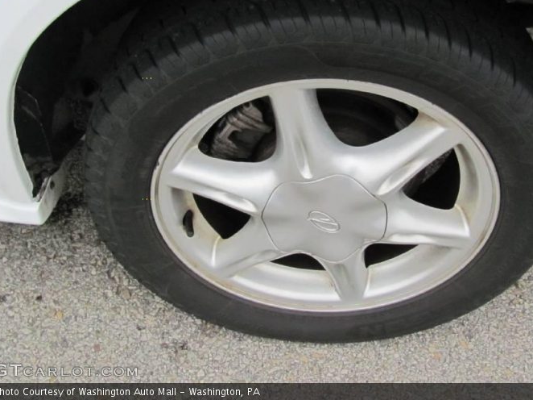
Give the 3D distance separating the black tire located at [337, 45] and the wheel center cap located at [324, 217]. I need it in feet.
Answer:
0.9 feet.
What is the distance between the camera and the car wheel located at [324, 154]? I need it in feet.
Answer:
4.5 feet.
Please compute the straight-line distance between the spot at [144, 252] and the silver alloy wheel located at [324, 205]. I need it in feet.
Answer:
0.9 feet.
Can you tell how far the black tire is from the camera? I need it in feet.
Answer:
4.1 feet.
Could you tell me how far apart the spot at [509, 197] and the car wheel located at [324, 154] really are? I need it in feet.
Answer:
0.8 feet.
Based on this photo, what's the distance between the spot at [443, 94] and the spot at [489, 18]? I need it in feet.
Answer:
0.4 feet.
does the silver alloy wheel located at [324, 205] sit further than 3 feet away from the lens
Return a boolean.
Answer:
True
